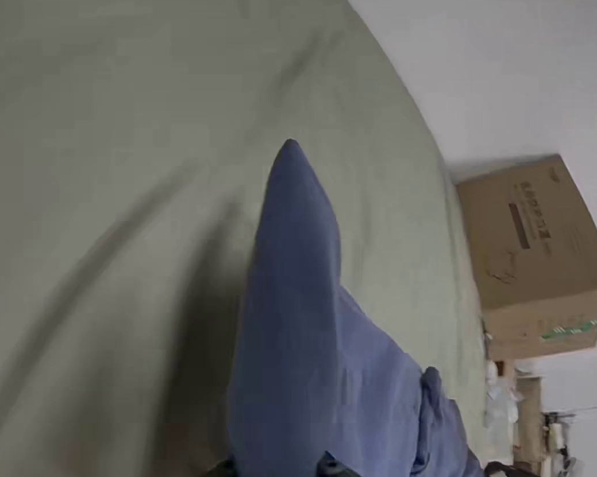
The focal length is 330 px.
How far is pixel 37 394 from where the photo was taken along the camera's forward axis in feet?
0.236

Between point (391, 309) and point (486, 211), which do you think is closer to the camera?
point (391, 309)

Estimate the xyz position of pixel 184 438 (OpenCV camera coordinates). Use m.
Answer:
(-0.045, 0.077, 0.106)

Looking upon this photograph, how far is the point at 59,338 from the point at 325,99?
0.324 metres

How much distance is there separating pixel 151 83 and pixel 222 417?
169mm

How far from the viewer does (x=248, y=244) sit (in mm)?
172

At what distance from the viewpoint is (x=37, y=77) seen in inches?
3.97

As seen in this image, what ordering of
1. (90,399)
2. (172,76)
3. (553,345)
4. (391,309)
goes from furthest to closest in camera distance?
(553,345) > (391,309) > (172,76) > (90,399)

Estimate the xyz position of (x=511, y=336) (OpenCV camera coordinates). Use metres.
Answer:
(0.799, 0.317, 1.014)

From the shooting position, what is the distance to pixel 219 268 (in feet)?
0.497

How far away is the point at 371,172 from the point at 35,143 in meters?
0.332

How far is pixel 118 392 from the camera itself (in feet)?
0.309

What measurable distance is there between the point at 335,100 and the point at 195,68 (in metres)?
0.211

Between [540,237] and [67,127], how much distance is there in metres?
1.238

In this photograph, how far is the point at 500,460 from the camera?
0.711 meters

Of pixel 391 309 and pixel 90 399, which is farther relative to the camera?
pixel 391 309

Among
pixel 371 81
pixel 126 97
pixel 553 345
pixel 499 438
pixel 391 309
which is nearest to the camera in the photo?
pixel 126 97

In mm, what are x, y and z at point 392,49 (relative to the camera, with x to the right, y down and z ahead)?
(295, -614, 923)

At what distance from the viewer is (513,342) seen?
105.1 centimetres

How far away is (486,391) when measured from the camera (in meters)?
0.791

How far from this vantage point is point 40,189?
94mm

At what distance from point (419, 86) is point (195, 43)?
40.38 inches
